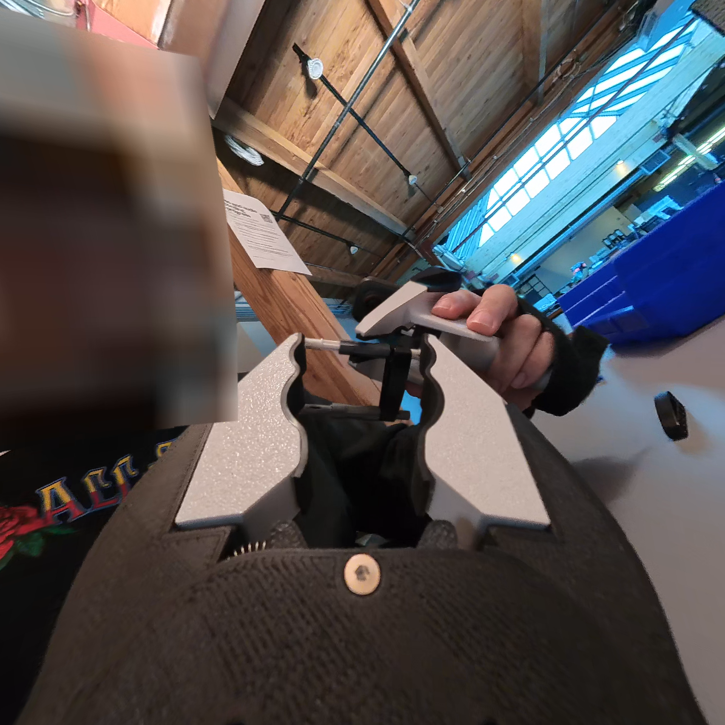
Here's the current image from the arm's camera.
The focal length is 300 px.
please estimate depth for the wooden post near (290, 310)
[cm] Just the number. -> 101.1
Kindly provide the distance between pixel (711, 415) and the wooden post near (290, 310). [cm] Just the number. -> 96.5
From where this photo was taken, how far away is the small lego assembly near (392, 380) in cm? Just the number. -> 14.5
